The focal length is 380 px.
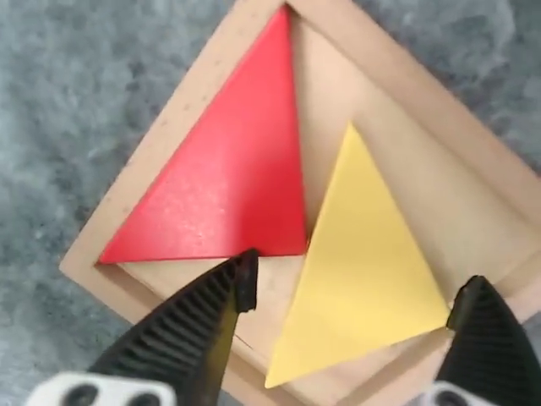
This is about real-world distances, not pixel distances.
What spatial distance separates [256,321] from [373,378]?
0.050 meters

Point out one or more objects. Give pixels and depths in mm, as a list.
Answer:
- large yellow triangle (359,263): 125 mm
- square wooden tray (170,127): 117 mm
- large red triangle (221,194): 122 mm

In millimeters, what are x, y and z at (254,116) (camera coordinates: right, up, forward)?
(-4, 24, 111)

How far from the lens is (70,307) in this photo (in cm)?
15.3

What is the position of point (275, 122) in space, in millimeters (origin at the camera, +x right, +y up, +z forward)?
(3, 22, 111)

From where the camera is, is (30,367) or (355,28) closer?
(355,28)

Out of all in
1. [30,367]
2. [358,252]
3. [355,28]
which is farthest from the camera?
[30,367]

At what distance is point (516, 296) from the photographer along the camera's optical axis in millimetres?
123

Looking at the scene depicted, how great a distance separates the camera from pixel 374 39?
10.1 centimetres

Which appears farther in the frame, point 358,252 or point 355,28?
point 358,252

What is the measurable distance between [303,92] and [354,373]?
0.356ft

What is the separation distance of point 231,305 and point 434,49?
0.286 ft

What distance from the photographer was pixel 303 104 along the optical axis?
0.113 metres

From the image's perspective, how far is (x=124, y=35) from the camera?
111 millimetres

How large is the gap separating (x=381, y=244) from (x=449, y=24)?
2.54 inches

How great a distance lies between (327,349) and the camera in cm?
14.0

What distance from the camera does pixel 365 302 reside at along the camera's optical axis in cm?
13.0

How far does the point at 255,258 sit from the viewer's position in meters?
0.124
